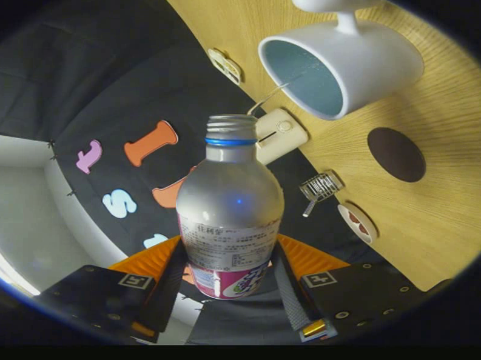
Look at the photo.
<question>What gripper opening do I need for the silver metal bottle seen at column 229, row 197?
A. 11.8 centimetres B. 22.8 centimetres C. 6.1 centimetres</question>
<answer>C</answer>
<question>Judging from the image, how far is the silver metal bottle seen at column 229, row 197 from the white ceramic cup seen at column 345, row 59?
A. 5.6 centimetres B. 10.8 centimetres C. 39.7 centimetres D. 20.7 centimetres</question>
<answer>B</answer>
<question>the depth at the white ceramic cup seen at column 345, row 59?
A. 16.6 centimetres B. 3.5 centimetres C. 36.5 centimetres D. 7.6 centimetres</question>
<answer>D</answer>
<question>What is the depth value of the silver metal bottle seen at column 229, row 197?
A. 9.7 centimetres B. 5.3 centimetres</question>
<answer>A</answer>
